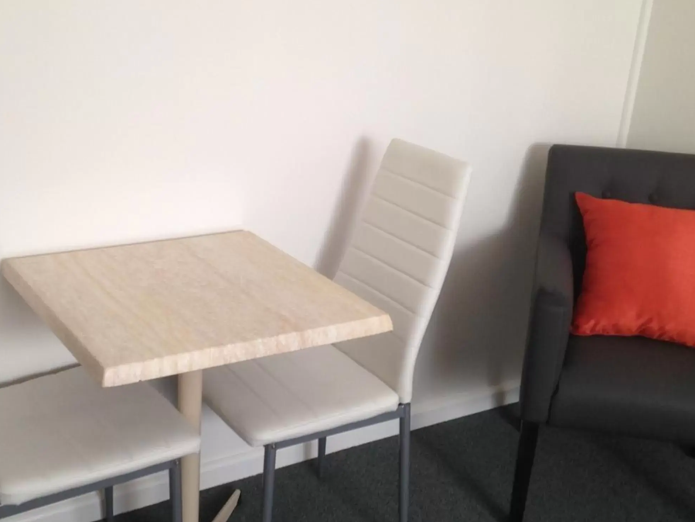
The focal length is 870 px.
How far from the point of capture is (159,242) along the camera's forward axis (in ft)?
6.64

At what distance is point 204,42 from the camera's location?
1.98m

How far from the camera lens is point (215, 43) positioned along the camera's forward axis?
199cm

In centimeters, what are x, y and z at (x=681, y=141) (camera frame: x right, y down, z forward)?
(103, -37, 276)

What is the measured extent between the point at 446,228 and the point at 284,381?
0.51 metres

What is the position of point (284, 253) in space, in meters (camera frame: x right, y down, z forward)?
(-0.15, -0.02, 2.05)

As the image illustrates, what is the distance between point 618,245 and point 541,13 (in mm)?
702

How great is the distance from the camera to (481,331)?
280cm

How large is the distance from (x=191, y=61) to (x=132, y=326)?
0.71 meters

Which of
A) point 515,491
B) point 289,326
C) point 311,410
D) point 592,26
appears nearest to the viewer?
point 289,326

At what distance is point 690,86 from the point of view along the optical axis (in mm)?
2704

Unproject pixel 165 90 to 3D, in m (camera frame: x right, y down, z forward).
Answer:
(-0.41, -0.39, 1.96)

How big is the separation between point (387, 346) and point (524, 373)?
1.23 feet

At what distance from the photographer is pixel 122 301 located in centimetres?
167

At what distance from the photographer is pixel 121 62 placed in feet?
6.17

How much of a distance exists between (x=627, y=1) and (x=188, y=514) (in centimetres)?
199

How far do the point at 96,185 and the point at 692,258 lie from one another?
155 centimetres

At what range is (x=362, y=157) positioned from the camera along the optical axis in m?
2.33

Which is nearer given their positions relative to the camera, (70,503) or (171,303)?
(171,303)

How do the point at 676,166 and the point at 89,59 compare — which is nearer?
the point at 89,59

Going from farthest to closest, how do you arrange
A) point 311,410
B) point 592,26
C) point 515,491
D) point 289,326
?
point 592,26 > point 515,491 > point 311,410 > point 289,326

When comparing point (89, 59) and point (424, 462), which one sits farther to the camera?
point (424, 462)

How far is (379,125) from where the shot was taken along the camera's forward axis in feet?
7.66
